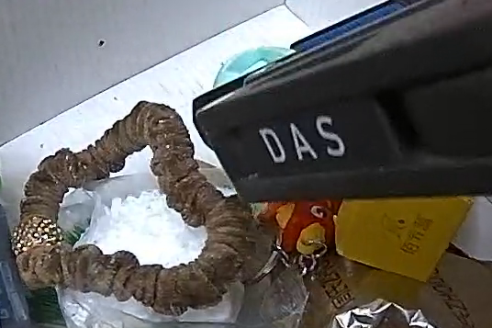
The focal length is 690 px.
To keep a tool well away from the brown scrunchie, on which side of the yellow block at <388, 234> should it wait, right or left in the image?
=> Right
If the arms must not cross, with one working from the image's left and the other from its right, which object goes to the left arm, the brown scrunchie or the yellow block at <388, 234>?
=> The brown scrunchie
